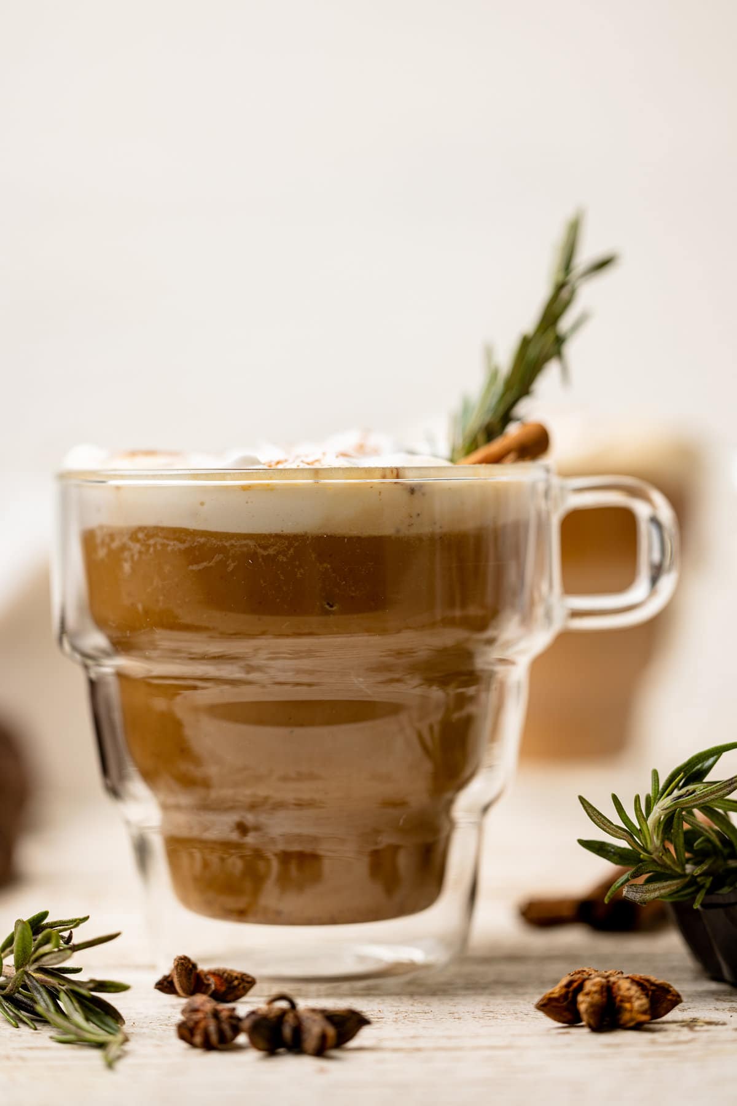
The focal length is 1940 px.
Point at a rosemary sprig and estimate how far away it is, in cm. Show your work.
Pixel: (526, 353)
Edges: (456, 461), (579, 214)
Size in pixels = sqrt((579 - 456)^2 + (461 - 214)^2) = 276 px
Real size ≈ 5.6 cm
Depth = focal length * real size / size in pixels = 1940 * 5.6 / 276 = 39.4 cm
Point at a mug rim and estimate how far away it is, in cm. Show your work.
Pixel: (308, 475)
Edges: (56, 479), (551, 470)
Size in pixels = sqrt((551 - 56)^2 + (479 - 470)^2) = 495 px
Real size ≈ 8.8 cm
Depth = focal length * real size / size in pixels = 1940 * 8.8 / 495 = 34.5 cm
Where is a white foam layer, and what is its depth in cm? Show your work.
Pixel: (296, 491)
Edges: (64, 491), (535, 491)
Size in pixels = 535 - 64 = 471 px
Real size ≈ 8.3 cm
Depth = focal length * real size / size in pixels = 1940 * 8.3 / 471 = 34.2 cm
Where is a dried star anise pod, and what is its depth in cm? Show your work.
Pixel: (608, 1000)
Edges: (535, 1004), (681, 999)
Size in pixels = sqrt((681 - 535)^2 + (1004 - 999)^2) = 146 px
Real size ≈ 2.4 cm
Depth = focal length * real size / size in pixels = 1940 * 2.4 / 146 = 31.9 cm
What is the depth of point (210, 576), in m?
0.343
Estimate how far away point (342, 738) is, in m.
0.350
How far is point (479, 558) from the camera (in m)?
0.353
